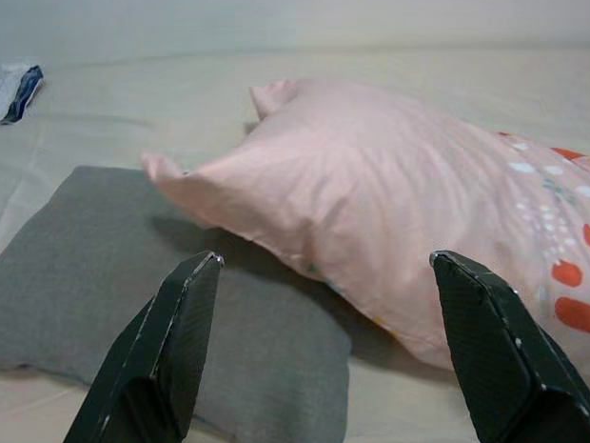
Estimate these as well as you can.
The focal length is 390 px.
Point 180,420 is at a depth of 0.078 m.
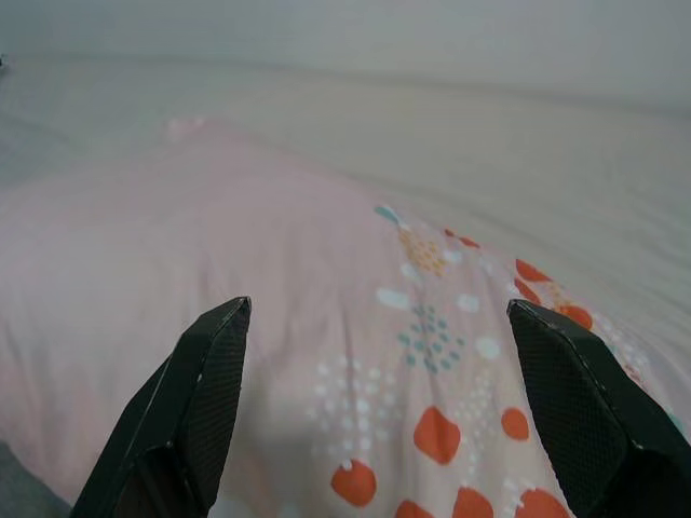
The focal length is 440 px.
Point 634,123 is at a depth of 0.832 m.
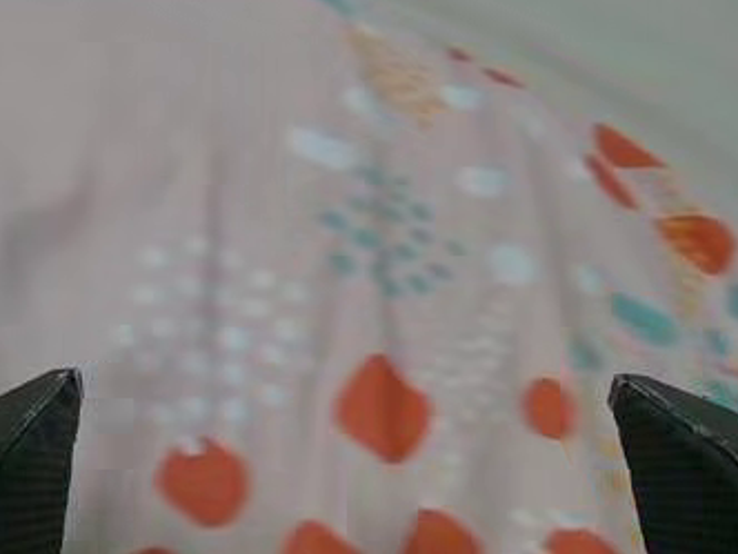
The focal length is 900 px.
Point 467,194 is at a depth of 0.335 m.
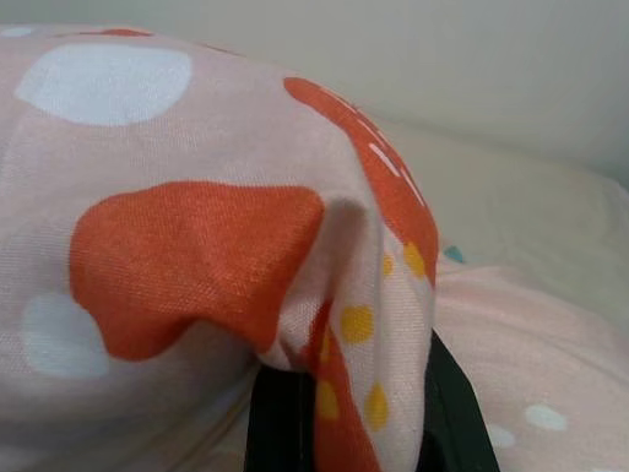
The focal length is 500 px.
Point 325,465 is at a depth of 0.065 m.
